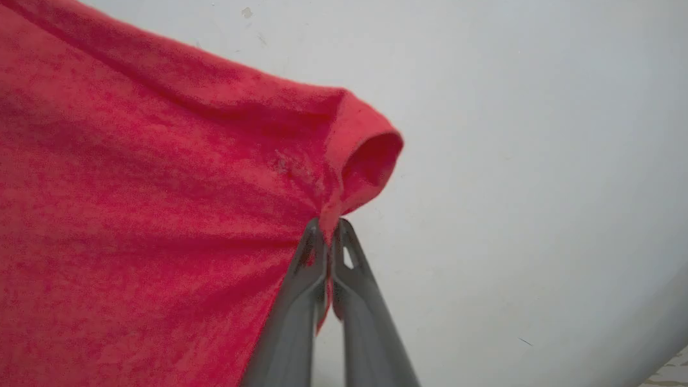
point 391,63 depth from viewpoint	50.7 centimetres.
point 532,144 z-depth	53.7 centimetres.
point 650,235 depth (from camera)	56.2 centimetres.
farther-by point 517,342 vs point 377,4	16.5 centimetres.
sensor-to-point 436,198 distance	56.4 centimetres.
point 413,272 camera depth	60.8 centimetres.
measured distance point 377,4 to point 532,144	34.2 centimetres.
